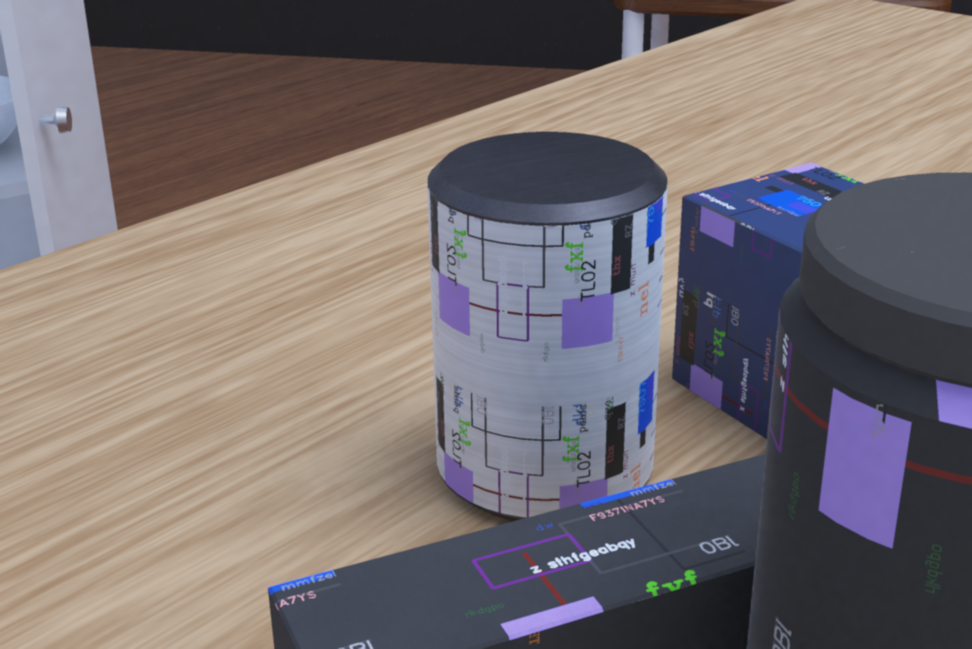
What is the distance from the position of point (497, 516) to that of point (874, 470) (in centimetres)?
19.3

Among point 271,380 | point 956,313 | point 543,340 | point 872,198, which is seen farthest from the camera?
point 271,380

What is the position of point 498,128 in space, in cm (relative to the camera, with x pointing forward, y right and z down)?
(78.8, 0.7, -11.7)

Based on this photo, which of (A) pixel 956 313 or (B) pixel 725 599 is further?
(B) pixel 725 599

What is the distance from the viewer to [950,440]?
240mm

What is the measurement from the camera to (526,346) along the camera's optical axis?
1.285ft

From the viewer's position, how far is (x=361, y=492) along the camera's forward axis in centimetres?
44.2

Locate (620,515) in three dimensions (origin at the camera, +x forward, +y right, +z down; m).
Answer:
(0.360, 0.037, 0.052)

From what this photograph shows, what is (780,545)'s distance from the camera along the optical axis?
28.5cm

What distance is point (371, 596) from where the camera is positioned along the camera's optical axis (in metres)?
0.330

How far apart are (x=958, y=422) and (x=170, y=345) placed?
1.217 ft

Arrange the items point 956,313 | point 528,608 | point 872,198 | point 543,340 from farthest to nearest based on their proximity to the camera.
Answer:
point 543,340, point 528,608, point 872,198, point 956,313

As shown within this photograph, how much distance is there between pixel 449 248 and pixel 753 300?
0.121 m

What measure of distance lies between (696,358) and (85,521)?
0.224 metres

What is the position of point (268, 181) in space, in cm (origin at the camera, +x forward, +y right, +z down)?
(71.2, -11.8, -7.7)

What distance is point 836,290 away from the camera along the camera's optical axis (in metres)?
0.254

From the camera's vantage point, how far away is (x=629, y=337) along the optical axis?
1.310 ft

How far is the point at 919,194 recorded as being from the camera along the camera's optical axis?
0.938 feet

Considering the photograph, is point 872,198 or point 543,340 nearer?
point 872,198

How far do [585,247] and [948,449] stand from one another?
0.155 m

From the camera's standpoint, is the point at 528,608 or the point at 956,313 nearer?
the point at 956,313

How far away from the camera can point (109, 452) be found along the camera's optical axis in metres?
0.467
